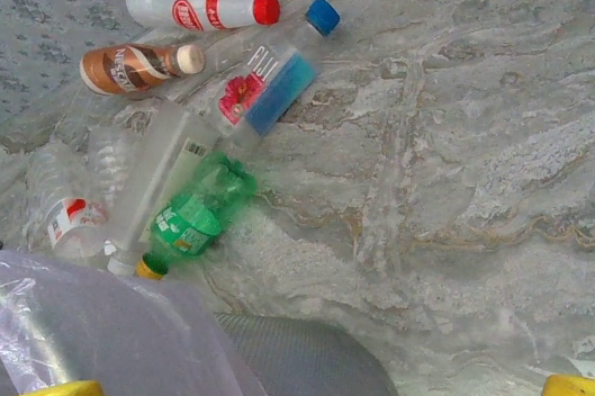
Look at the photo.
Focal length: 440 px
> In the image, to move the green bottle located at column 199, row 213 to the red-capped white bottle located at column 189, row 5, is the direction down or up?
up
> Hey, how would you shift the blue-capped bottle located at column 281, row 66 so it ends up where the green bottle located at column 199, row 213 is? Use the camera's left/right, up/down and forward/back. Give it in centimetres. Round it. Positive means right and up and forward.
(-8, -14, 2)
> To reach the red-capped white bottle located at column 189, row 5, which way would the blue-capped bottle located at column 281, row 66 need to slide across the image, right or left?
left
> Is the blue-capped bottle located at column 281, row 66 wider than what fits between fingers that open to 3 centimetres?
Yes
